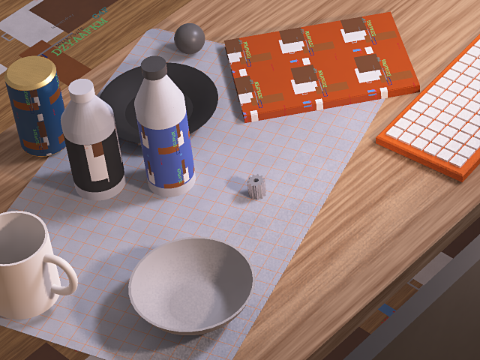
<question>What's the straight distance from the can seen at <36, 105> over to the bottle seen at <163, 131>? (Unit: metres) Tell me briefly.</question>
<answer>Somewhere around 0.19 metres.</answer>
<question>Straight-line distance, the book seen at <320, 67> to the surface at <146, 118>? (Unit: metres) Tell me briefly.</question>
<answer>~0.32 metres</answer>
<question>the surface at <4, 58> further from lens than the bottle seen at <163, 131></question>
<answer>Yes</answer>
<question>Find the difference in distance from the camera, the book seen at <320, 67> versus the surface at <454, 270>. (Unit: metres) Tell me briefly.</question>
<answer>Something like 0.60 metres.</answer>
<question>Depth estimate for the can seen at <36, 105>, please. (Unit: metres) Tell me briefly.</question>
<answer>Roughly 1.92 metres.</answer>
